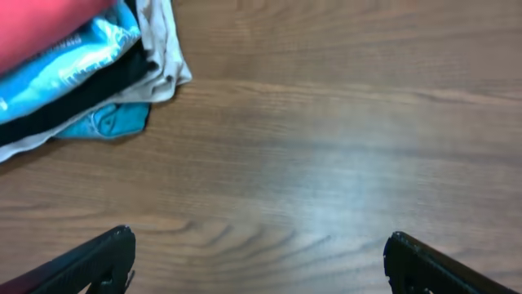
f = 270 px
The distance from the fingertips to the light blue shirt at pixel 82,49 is 0.219 metres.
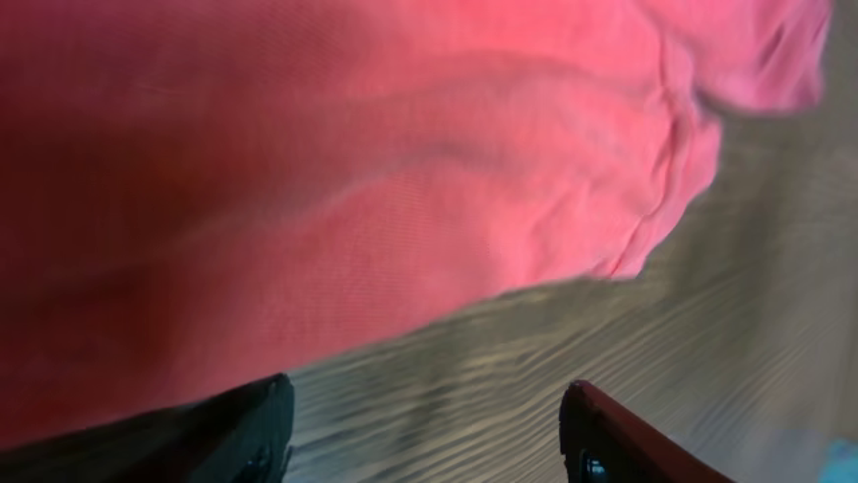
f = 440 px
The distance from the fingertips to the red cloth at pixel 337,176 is 0.053 metres.
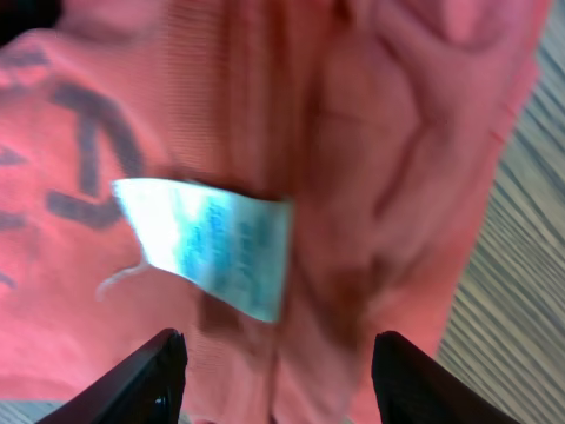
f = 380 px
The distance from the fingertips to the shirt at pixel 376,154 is 0.072 metres.
